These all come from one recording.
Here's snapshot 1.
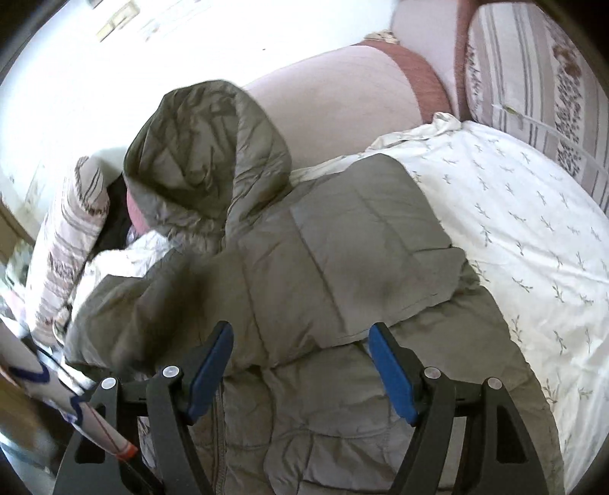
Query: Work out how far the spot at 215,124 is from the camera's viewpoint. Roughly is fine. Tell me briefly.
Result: Around 31 cm.
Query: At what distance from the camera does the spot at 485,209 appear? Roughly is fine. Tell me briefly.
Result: Roughly 22 cm.
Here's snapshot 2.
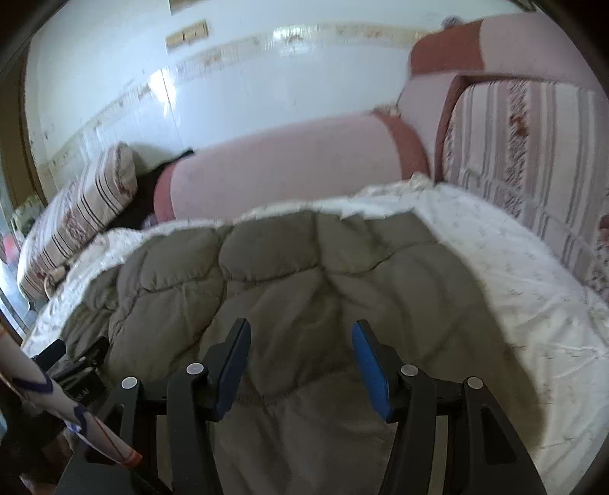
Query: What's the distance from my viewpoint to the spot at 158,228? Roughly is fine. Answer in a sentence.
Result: I'd estimate 58 cm.
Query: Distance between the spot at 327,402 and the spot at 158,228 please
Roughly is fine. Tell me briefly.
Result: ~66 cm
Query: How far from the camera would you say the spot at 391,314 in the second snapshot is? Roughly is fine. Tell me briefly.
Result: 16 cm.
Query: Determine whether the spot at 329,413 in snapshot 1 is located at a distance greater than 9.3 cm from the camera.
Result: Yes.
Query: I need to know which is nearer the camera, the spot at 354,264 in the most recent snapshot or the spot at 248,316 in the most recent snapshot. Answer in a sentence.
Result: The spot at 248,316 in the most recent snapshot is the nearer one.
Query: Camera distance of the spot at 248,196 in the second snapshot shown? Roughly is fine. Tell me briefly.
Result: 56 cm from the camera.
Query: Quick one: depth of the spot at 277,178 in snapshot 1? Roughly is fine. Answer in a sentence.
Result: The spot at 277,178 in snapshot 1 sits about 34 cm away.
